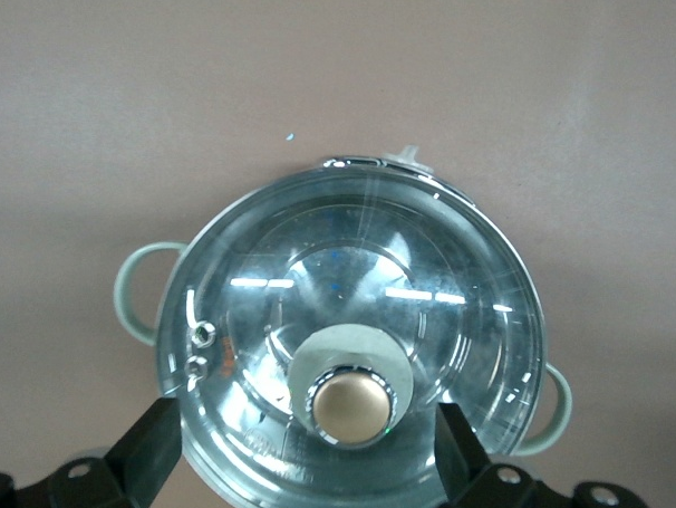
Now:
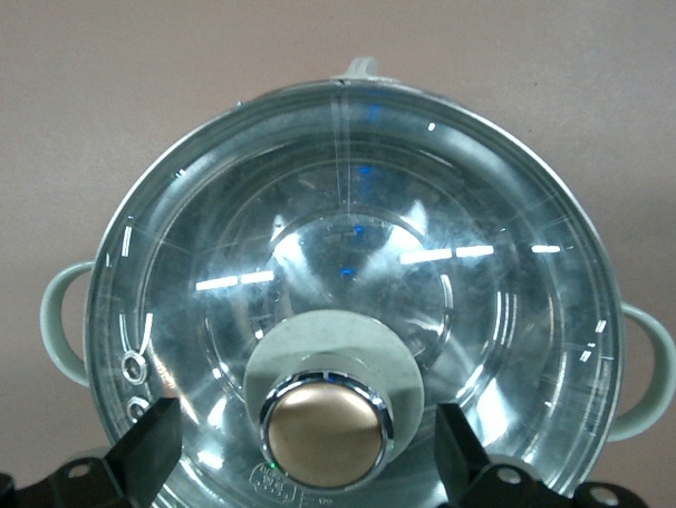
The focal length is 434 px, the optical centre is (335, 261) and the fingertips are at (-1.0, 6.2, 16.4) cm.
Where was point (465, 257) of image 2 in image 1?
[442, 302]
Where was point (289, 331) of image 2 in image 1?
[334, 333]
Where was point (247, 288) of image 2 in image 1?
[271, 290]
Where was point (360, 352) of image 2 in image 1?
[378, 358]
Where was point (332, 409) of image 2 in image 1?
[362, 391]
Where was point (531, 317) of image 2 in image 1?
[481, 355]
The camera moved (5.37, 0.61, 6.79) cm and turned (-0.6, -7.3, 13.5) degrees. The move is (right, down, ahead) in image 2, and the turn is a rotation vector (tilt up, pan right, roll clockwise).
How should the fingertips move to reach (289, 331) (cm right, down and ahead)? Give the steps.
In image 1: (334, 333)
Lens distortion: small
Without the rotation = (334, 333) rotated by (0.6, 7.3, -13.5) degrees = (406, 321)
Disparity in x = 406 - 289 = 117 px
Pixels from centre = 406 - 335 = 71 px
Depth = (focal length · move right - pixels from centre · move ahead) / disparity = (434 · 5.37 - 71 · 6.79) / 117 = (2330.58 - 482.09) / 117 = 1848.49 / 117 = 15.8 cm
Right of the camera = (x - centre x) · depth / focal length = (289 - 335) · 15.8 / 434 = -1.7 cm
Down from the camera = (y - centre y) · depth / focal length = (331 - 261) · 15.8 / 434 = 2.5 cm
From the fingertips = (right, down, depth) - fingertips = (-1.7, 2.5, 15.8) - (-1.0, 6.2, 16.4) = (-0.7, -3.7, -0.6) cm
If I closed now, would that point be between the fingertips? no
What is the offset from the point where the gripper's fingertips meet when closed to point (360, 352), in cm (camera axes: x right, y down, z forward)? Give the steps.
In image 1: (378, 358)
Lens distortion: small
Without the rotation = (378, 358) rotated by (0.6, 7.3, -13.5) degrees = (456, 336)
Disparity in x = 456 - 360 = 96 px
Pixels from centre = 456 - 335 = 121 px
Depth = (focal length · move right - pixels from centre · move ahead) / disparity = (434 · 5.37 - 121 · 6.79) / 96 = (2330.58 - 821.59) / 96 = 1508.99 / 96 = 15.7 cm
Right of the camera = (x - centre x) · depth / focal length = (360 - 335) · 15.7 / 434 = 0.9 cm
Down from the camera = (y - centre y) · depth / focal length = (352 - 261) · 15.7 / 434 = 3.3 cm
From the fingertips = (right, down, depth) - fingertips = (0.9, 3.3, 15.7) - (-1.0, 6.2, 16.4) = (1.9, -2.9, -0.7) cm
If I closed now, would that point be between the fingertips? no
